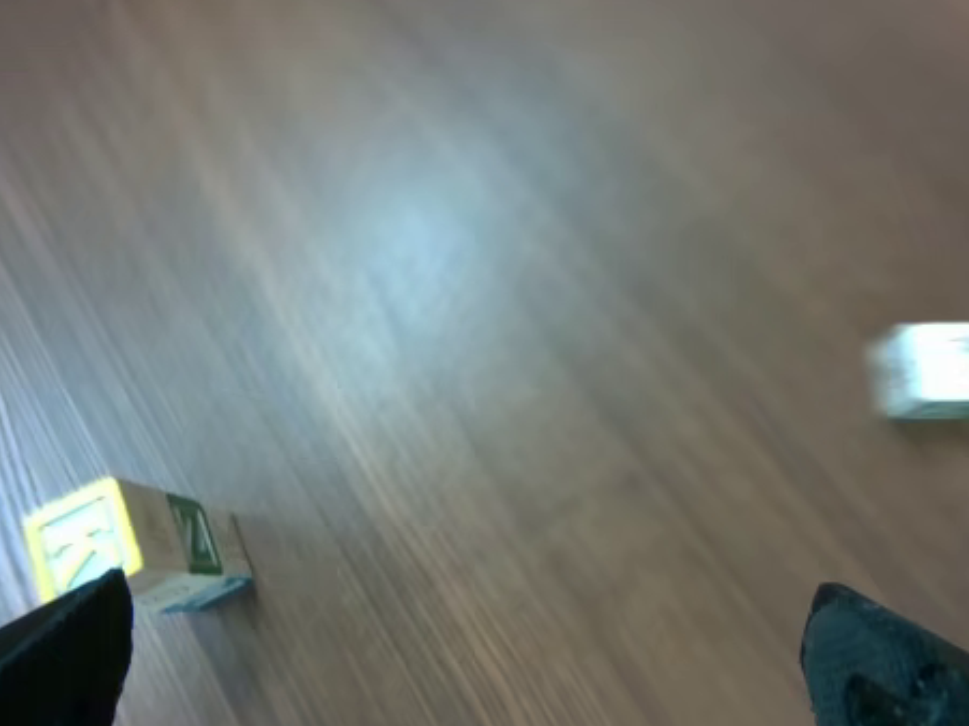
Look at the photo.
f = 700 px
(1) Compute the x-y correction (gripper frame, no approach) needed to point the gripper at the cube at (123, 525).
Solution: left by 99 millimetres / down by 54 millimetres
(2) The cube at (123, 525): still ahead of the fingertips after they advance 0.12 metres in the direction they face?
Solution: no
